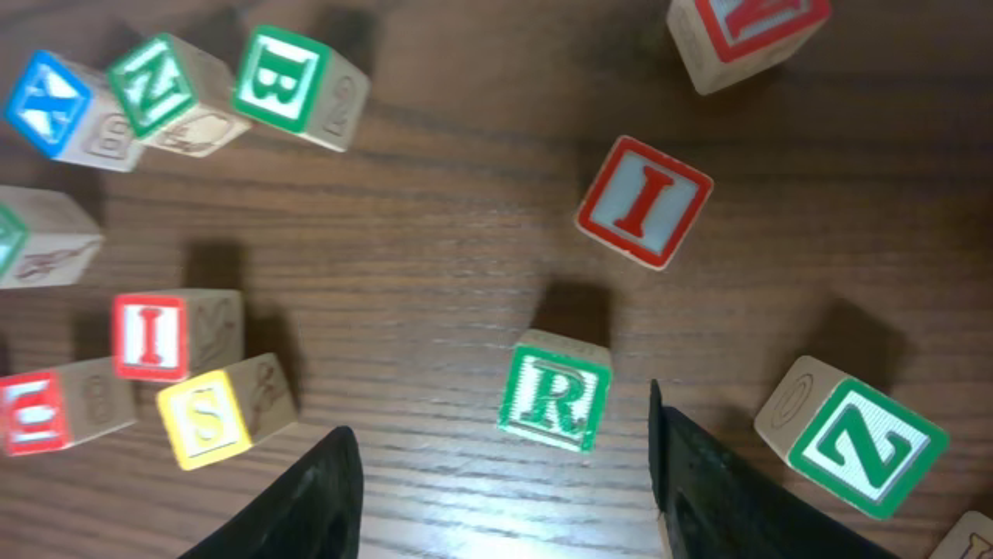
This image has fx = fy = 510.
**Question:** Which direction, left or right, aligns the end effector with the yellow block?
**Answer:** From what I can see, left.

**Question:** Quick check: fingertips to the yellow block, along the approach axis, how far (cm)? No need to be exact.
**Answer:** 7 centimetres from the fingertips.

